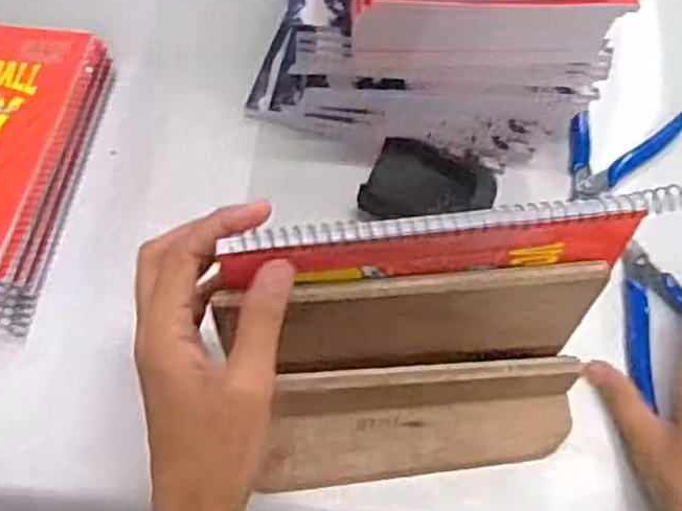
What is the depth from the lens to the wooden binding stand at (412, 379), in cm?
39.4
